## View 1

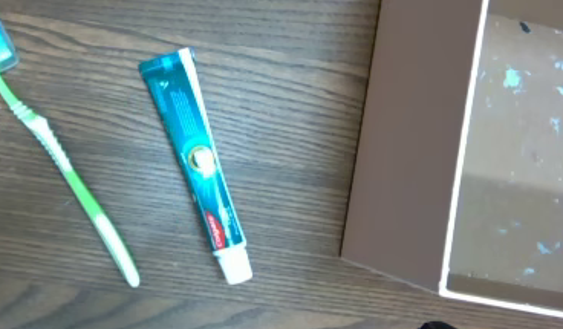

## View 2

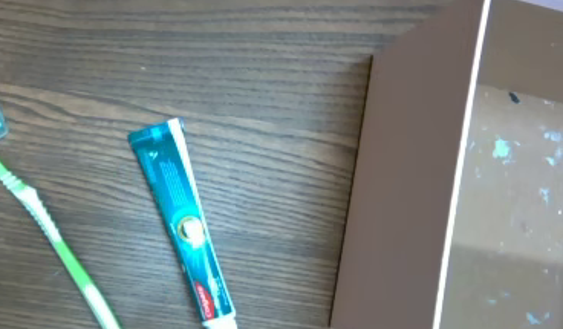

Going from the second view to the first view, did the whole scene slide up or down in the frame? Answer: up
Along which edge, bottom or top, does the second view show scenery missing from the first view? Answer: top
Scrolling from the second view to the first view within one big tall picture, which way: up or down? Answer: down
